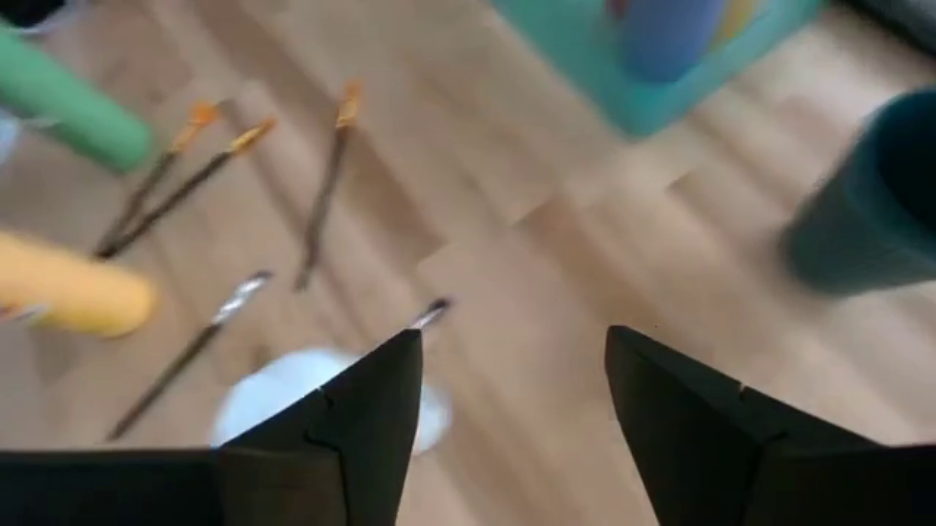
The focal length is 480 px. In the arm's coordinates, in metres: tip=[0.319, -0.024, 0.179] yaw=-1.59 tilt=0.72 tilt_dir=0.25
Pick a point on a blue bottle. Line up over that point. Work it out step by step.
Blue bottle: pixel (670, 27)
Going straight down, the gripper lands at: (567, 393)
Offset right in the picture ~ 0.067 m
Offset up in the picture ~ 0.176 m
Picture right, in the arm's axes = (cos(yaw), sin(yaw)) = (cos(-1.59), sin(-1.59)) = (-0.019, -1.000)
Picture up, in the arm's axes = (-sin(yaw), cos(yaw)) = (1.000, -0.019)
Move = offset right * picture right + offset up * picture up = 0.067 * (-0.019, -1.000) + 0.176 * (1.000, -0.019) = (0.175, -0.070) m
Target = tip + move = (0.319, -0.024) + (0.175, -0.070) = (0.494, -0.094) m
Distance to move = sqrt(0.175**2 + (-0.070)**2) = 0.188 m
Lined up to begin with (within 0.02 m)? 0.188 >= 0.02, so no
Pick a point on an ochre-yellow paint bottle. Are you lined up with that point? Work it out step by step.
Ochre-yellow paint bottle: pixel (73, 292)
Going straight down, the gripper lands at: (567, 393)
Offset right in the picture ~ -0.297 m
Offset up in the picture ~ 0.057 m
Picture right, in the arm's axes = (cos(yaw), sin(yaw)) = (cos(-1.59), sin(-1.59)) = (-0.019, -1.000)
Picture up, in the arm's axes = (-sin(yaw), cos(yaw)) = (1.000, -0.019)
Move = offset right * picture right + offset up * picture up = -0.297 * (-0.019, -1.000) + 0.057 * (1.000, -0.019) = (0.063, 0.296) m
Target = tip + move = (0.319, -0.024) + (0.063, 0.296) = (0.382, 0.272) m
Distance to move = sqrt(0.063**2 + 0.296**2) = 0.303 m
Lined up (within 0.02 m)? 0.303 >= 0.02, so no
